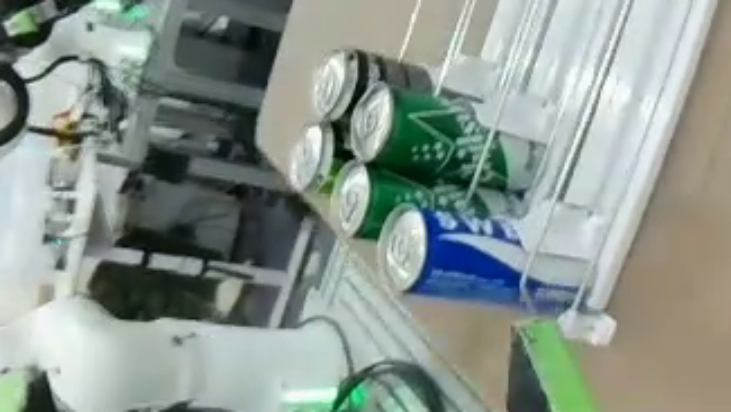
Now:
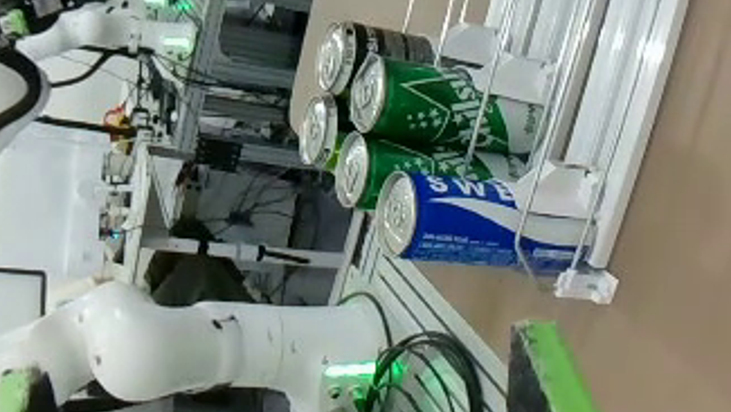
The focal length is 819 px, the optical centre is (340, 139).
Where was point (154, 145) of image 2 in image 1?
[102, 152]
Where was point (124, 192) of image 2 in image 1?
[69, 198]
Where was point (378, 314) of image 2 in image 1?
[340, 339]
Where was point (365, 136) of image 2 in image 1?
[367, 165]
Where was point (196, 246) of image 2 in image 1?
[140, 257]
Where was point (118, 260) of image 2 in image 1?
[59, 267]
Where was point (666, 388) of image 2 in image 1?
out of view
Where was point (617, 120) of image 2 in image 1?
[622, 163]
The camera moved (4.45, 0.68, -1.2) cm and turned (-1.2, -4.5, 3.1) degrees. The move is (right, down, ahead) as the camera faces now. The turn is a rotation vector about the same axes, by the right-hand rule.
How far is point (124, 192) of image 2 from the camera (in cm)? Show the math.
Match in image 1: (69, 198)
Lens distortion: too large to triangulate
Depth by eye: about 283.9 cm
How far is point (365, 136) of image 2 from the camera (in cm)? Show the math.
Match in image 1: (367, 165)
Lens distortion: small
Without the rotation = (367, 165) rotated by (1.2, 4.5, -3.1) degrees = (433, 145)
Disparity in x = 433 - 365 = 68 px
Pixels from centre = 433 - 340 = 93 px
Depth = (focal length * move right - pixels from centre * move ahead) / disparity = (819 * 4.45 - 93 * (-1.2)) / 68 = (3644.55 - (-111.6)) / 68 = 3756.15 / 68 = 55.2 cm
